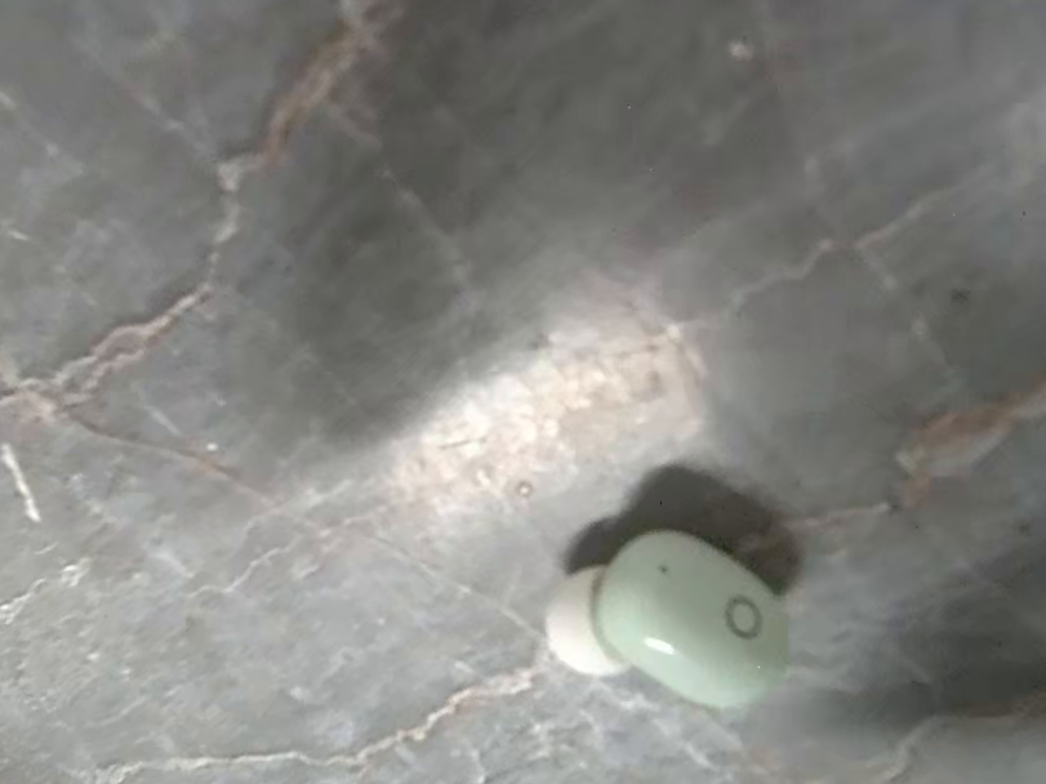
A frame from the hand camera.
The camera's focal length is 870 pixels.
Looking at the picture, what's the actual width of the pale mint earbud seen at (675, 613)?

1.5 centimetres.

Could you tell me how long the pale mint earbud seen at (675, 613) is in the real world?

2.6 centimetres.

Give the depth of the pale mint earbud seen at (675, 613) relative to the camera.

9.3 centimetres.

